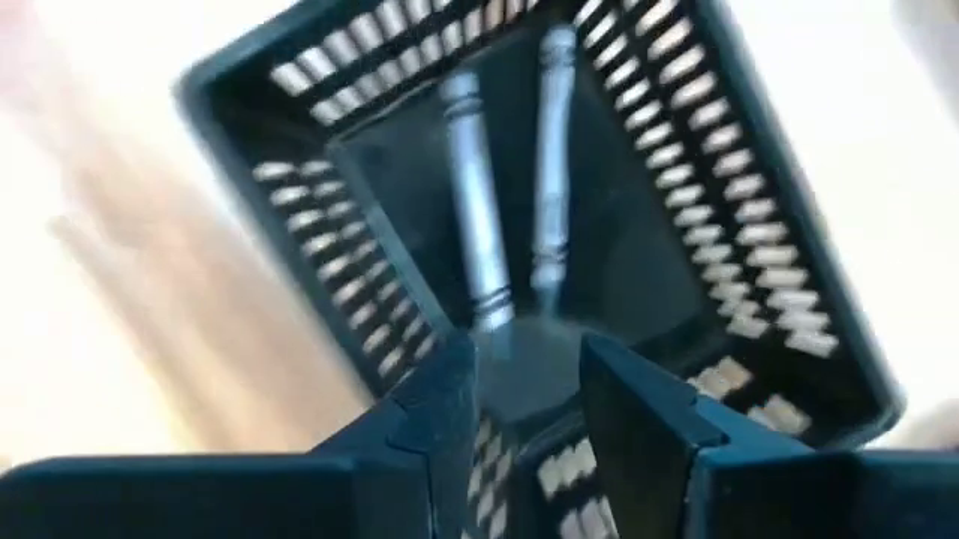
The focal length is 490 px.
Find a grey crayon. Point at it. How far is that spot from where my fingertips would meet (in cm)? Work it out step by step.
Where the fingertips would meet: at (535, 353), depth ≈ 10.9 cm
Grey crayon: at (484, 253), depth ≈ 15.5 cm
Ahead = object depth - fingertip depth = 15.5 - 10.9 = 4.6 cm
Right of the fingertips ≈ -1.2 cm
Down from the fingertips ≈ -2.4 cm
Straight-line distance = √(ahead² + right² + down²) = √(4.6² + (-1.2)² + (-2.4)²) = 5.3 cm
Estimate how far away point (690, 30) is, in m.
0.114
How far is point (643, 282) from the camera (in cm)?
16.6
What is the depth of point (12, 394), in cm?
16.4
